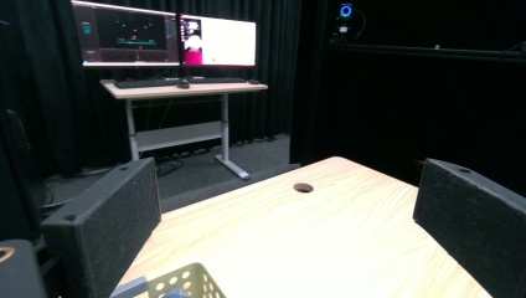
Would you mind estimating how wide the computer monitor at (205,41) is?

The computer monitor at (205,41) has a width of 33.2 centimeters.

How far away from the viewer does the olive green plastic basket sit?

The distance from the camera to the olive green plastic basket is 32.3 centimeters.

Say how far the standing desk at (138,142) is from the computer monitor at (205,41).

Measured point to point, the standing desk at (138,142) and the computer monitor at (205,41) are 89.7 centimeters apart.

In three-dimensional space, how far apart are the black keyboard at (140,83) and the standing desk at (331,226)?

The Euclidean distance from the black keyboard at (140,83) to the standing desk at (331,226) measures 158.4 centimeters.

